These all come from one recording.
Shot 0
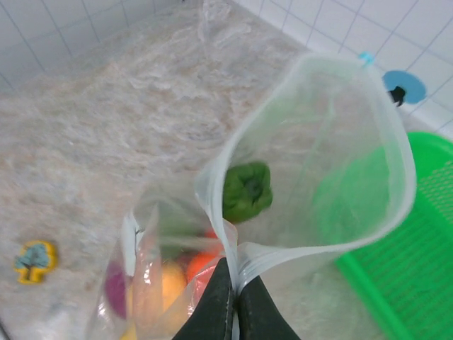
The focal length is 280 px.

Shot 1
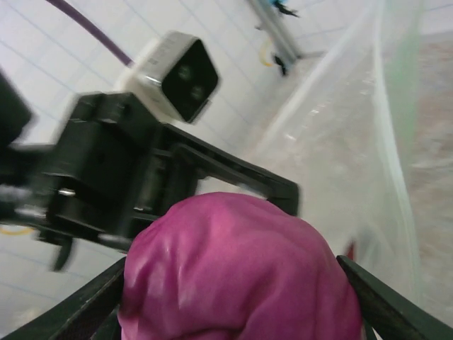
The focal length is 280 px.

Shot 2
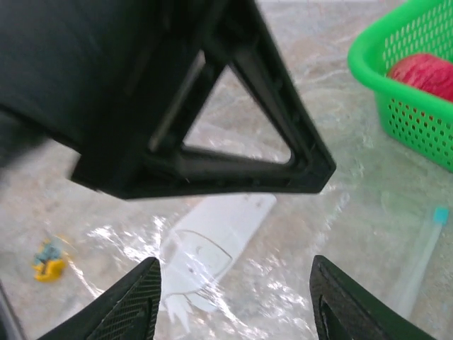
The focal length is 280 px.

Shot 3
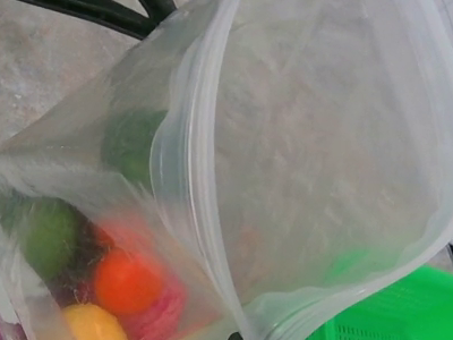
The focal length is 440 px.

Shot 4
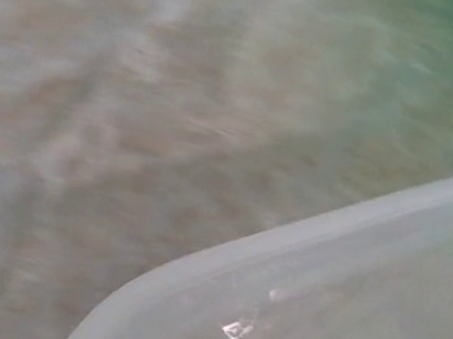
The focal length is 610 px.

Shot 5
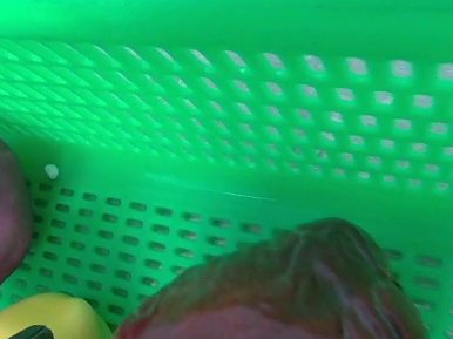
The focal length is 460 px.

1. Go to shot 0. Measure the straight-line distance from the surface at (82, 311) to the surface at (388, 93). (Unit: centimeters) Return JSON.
{"estimate_cm": 67.9}
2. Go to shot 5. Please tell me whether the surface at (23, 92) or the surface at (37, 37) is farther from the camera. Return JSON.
{"estimate": "surface at (23, 92)"}
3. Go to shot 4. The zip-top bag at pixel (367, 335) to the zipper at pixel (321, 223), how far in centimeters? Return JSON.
{"estimate_cm": 4.4}
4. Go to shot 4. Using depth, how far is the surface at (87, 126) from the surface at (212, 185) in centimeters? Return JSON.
{"estimate_cm": 5.2}
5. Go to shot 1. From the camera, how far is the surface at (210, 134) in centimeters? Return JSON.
{"estimate_cm": 75.2}
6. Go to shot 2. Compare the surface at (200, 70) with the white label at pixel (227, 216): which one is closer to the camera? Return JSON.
{"estimate": "surface at (200, 70)"}
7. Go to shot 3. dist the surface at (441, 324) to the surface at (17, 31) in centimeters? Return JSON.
{"estimate_cm": 53.8}
